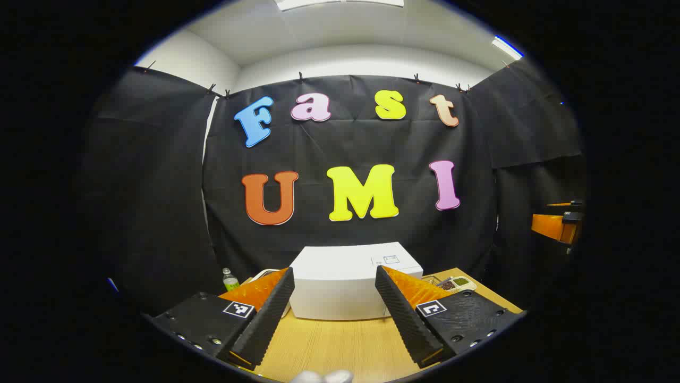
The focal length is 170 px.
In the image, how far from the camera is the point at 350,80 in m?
0.828

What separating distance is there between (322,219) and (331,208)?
7.4 centimetres

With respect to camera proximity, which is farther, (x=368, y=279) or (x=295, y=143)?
(x=295, y=143)

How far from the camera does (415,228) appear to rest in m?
0.772

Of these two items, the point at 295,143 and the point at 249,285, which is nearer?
the point at 249,285

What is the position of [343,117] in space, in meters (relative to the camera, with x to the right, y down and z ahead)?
(0.022, -0.458, 0.823)

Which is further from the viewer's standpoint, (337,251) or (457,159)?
(457,159)

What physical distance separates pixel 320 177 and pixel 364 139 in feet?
1.044

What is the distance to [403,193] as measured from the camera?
807 millimetres

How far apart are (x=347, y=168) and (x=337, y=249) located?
431 millimetres

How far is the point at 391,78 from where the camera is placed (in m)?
0.838

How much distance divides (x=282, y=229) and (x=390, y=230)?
0.525 metres

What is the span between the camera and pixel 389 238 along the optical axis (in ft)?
2.569

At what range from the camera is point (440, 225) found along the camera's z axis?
2.497ft

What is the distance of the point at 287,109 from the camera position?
81.4 centimetres

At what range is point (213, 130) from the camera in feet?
2.471

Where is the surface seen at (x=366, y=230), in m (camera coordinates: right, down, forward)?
(0.128, 0.203, 0.797)
